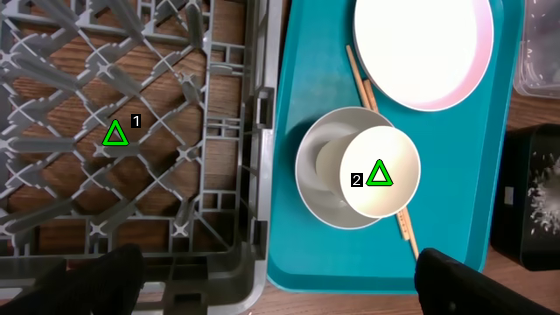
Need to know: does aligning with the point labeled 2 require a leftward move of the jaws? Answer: No.
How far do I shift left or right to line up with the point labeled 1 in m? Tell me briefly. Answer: Roughly 0.148 m to the left.
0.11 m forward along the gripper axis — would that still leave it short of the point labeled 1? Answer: Yes.
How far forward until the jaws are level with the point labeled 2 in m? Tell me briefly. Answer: 0.140 m.
